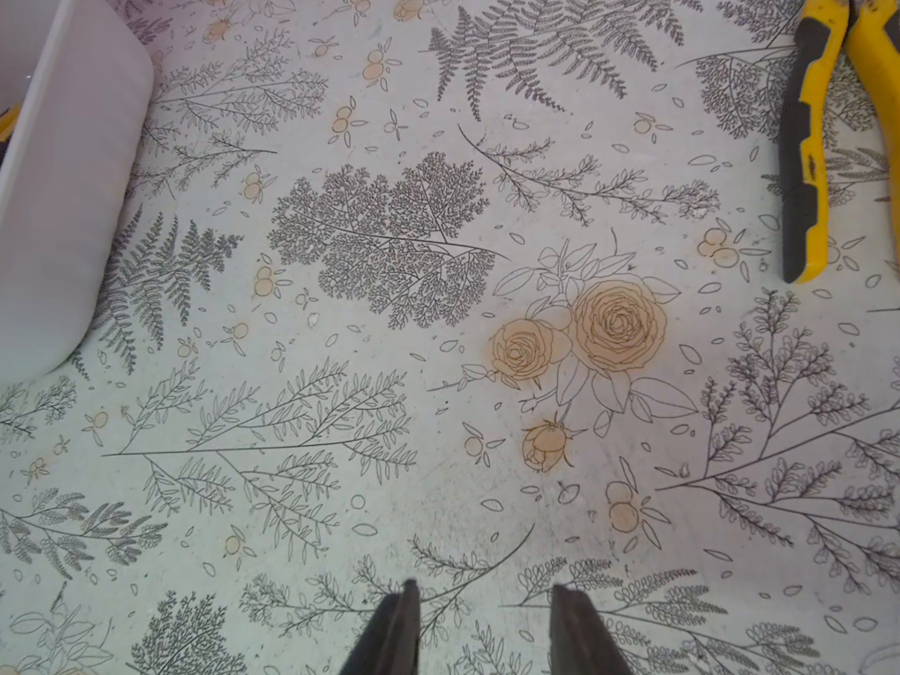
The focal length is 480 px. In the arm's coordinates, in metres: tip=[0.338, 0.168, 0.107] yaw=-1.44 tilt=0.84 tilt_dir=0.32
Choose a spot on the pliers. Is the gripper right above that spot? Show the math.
Pliers: pixel (851, 19)
Going straight down, the gripper lands at: (531, 587)
Offset right in the image: about 0.145 m
Offset up in the image: about 0.207 m
Image right, in the arm's axes = (cos(yaw), sin(yaw)) = (cos(-1.44), sin(-1.44)) = (0.130, -0.991)
Image up, in the arm's axes = (-sin(yaw), cos(yaw)) = (0.991, 0.130)
Move = offset right * image right + offset up * image up = 0.145 * (0.130, -0.991) + 0.207 * (0.991, 0.130) = (0.224, -0.117) m
Target = tip + move = (0.338, 0.168) + (0.224, -0.117) = (0.562, 0.051) m
Distance to move = sqrt(0.224^2 + (-0.117)^2) = 0.253 m
Lined up (within 0.02 m)? 0.253 >= 0.02, so no
